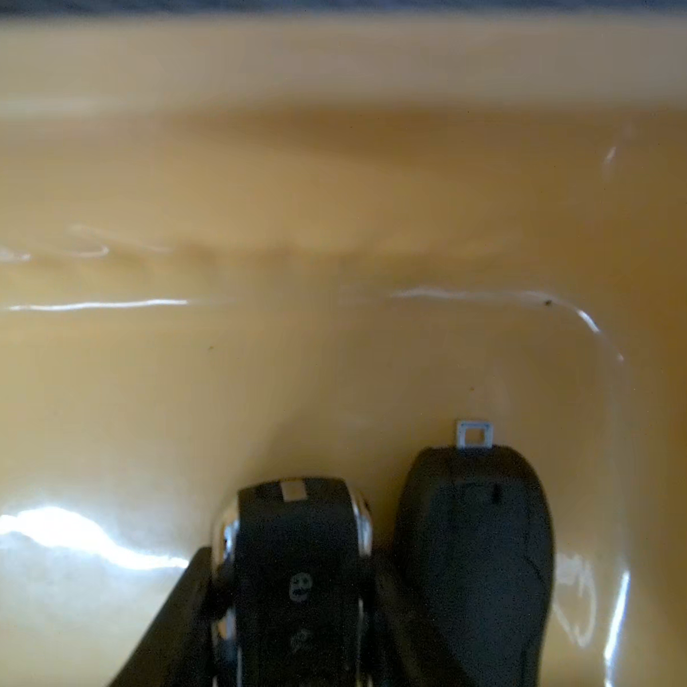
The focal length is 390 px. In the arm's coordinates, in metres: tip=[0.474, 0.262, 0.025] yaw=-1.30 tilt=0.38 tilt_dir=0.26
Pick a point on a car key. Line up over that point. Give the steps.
Car key: at (295, 565)
Going straight down, the gripper lands at: (306, 564)
Gap right in the picture ≈ -0.003 m
Gap up in the picture ≈ 0.012 m
Picture right, in the arm's axes = (cos(yaw), sin(yaw)) = (cos(-1.30), sin(-1.30)) = (0.267, -0.964)
Picture up, in the arm's axes = (-sin(yaw), cos(yaw)) = (0.964, 0.267)
Move = gap right × picture right + gap up × picture up = -0.003 × (0.267, -0.964) + 0.012 × (0.964, 0.267) = (0.011, 0.006) m
Goal = tip + move = (0.474, 0.262) + (0.011, 0.006) = (0.485, 0.268) m
Distance to move = √(0.011² + 0.006²) = 0.013 m
Lined up to begin with (within 0.02 m)? 0.013 < 0.02, so yes
